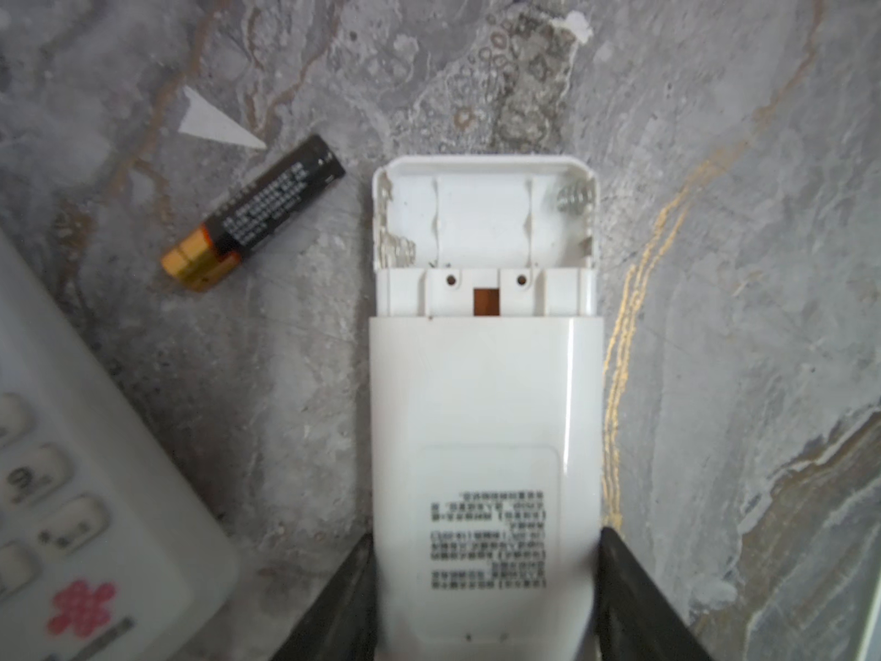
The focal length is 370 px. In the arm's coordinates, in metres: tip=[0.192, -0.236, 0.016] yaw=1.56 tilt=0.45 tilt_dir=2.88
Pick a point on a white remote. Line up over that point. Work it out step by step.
White remote: at (101, 556)
Where the gripper would land: (481, 555)
Gap right in the picture ≈ -0.073 m
Gap up in the picture ≈ 0.015 m
Picture right, in the arm's axes = (cos(yaw), sin(yaw)) = (cos(1.56), sin(1.56)) = (0.011, 1.000)
Picture up, in the arm's axes = (-sin(yaw), cos(yaw)) = (-1.000, 0.011)
Move = gap right * picture right + gap up * picture up = -0.073 * (0.011, 1.000) + 0.015 * (-1.000, 0.011) = (-0.016, -0.073) m
New position = tip + move = (0.192, -0.236) + (-0.016, -0.073) = (0.176, -0.309) m
Distance to move = sqrt((-0.016)^2 + (-0.073)^2) = 0.075 m
Lined up already (within 0.02 m)? 0.075 >= 0.02, so no
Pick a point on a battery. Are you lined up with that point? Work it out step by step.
Battery: at (237, 228)
Where the gripper would land: (481, 555)
Gap right in the picture ≈ -0.055 m
Gap up in the picture ≈ 0.075 m
Picture right, in the arm's axes = (cos(yaw), sin(yaw)) = (cos(1.56), sin(1.56)) = (0.011, 1.000)
Picture up, in the arm's axes = (-sin(yaw), cos(yaw)) = (-1.000, 0.011)
Move = gap right * picture right + gap up * picture up = -0.055 * (0.011, 1.000) + 0.075 * (-1.000, 0.011) = (-0.076, -0.054) m
New position = tip + move = (0.192, -0.236) + (-0.076, -0.054) = (0.116, -0.290) m
Distance to move = sqrt((-0.076)^2 + (-0.054)^2) = 0.093 m
Lined up (within 0.02 m)? 0.093 >= 0.02, so no
